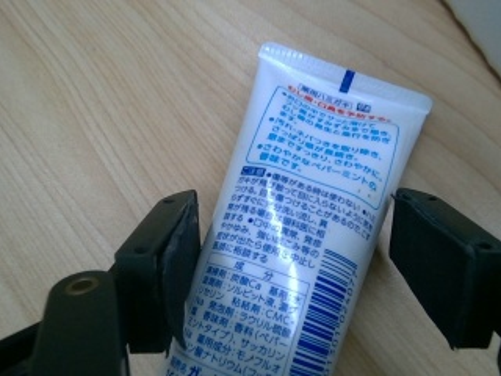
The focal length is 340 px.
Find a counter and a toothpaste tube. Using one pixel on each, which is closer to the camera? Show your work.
Counter: at (55, 118), depth ≈ 12.6 cm
Toothpaste tube: at (306, 235), depth ≈ 9.4 cm
Comparison: 9.4 < 12.6
Closer: toothpaste tube
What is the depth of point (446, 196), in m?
0.12
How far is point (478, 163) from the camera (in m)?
0.12
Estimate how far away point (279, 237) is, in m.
0.09
